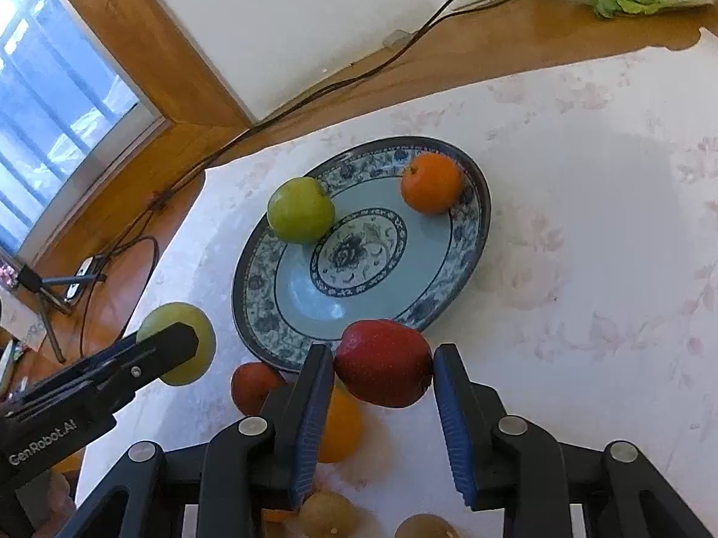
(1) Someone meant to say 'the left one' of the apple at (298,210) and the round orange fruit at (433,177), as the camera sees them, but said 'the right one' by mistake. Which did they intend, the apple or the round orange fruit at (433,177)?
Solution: The apple
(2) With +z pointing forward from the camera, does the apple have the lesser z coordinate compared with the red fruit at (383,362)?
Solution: No
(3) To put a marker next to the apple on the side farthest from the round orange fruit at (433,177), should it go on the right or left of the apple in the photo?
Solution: Left
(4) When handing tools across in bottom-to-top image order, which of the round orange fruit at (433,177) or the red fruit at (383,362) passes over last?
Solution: The round orange fruit
